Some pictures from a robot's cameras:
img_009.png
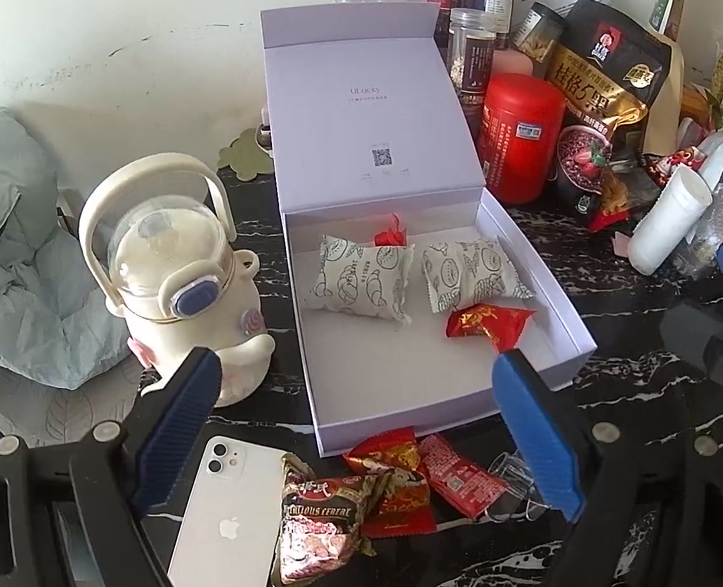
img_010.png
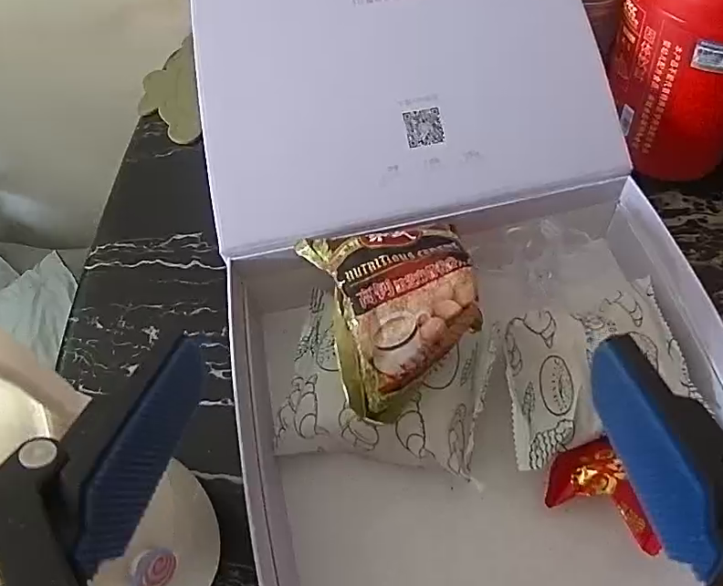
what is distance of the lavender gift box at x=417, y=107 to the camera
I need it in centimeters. 27.6 cm
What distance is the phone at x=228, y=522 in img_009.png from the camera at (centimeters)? 23.6 cm
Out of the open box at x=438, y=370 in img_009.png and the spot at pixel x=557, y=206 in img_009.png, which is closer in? The open box at x=438, y=370 in img_009.png
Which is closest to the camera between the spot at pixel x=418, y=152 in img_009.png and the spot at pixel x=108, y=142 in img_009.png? The spot at pixel x=418, y=152 in img_009.png
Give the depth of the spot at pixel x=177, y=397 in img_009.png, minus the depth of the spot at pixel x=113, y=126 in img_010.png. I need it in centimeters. -52.4 cm
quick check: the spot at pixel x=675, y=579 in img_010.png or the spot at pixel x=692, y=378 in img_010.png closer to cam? The spot at pixel x=675, y=579 in img_010.png
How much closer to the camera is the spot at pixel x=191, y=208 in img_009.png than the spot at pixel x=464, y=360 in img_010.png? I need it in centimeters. 3.9 cm
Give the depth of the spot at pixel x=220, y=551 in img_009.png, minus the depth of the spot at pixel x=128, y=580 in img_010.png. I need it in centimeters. 6.6 cm
